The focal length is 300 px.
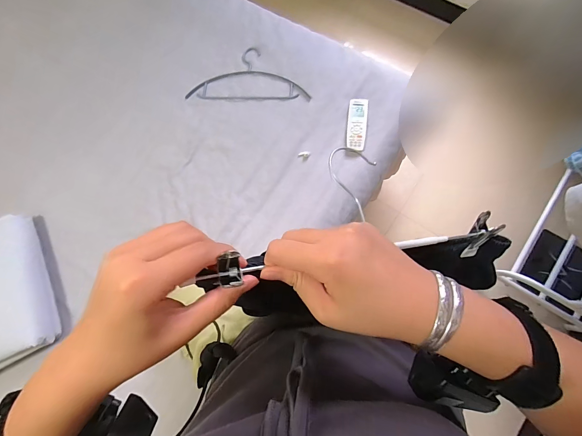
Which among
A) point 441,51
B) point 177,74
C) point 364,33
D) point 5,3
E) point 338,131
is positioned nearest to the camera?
point 338,131

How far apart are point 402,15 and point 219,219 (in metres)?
1.566

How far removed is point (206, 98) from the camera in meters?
0.932

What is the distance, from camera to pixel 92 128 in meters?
0.939

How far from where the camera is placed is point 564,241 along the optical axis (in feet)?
3.718

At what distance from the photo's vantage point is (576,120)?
3.751ft

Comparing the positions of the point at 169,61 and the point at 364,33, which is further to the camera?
the point at 364,33

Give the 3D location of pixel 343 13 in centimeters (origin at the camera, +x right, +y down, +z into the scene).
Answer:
(31.2, -121.2, 177.4)

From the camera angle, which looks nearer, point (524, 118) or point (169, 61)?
point (169, 61)

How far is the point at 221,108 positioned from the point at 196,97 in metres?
0.094

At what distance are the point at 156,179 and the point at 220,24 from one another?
1.800 ft

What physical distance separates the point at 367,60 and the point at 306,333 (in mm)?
838

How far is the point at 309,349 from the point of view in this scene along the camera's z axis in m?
0.301

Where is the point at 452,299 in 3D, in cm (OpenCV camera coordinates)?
(10.6, 5.3, 19.6)

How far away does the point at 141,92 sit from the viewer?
0.958m

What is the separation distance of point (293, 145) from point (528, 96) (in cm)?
116.5

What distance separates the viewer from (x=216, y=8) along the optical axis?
979mm

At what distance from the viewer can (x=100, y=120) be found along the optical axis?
3.094 ft

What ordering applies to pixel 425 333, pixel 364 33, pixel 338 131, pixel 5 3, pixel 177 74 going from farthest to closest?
pixel 364 33
pixel 5 3
pixel 177 74
pixel 338 131
pixel 425 333

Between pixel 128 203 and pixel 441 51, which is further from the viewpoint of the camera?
pixel 441 51

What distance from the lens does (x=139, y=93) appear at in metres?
0.957

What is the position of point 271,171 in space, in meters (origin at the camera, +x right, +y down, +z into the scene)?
(-0.055, -0.134, 0.856)

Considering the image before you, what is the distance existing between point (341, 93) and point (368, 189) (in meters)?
0.292
